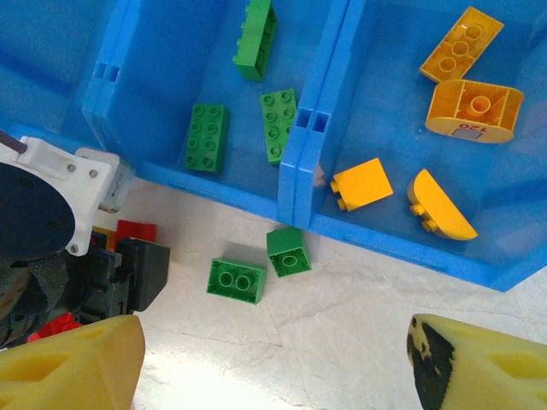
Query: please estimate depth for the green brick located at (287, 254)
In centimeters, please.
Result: Approximately 29.1 cm
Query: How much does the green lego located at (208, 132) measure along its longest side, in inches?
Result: Approximately 2.5 in
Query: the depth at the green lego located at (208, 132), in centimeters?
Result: Approximately 31.6 cm
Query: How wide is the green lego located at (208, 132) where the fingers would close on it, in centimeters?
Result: Approximately 3.5 cm
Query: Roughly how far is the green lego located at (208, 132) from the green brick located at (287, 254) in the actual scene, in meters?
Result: Approximately 0.135 m
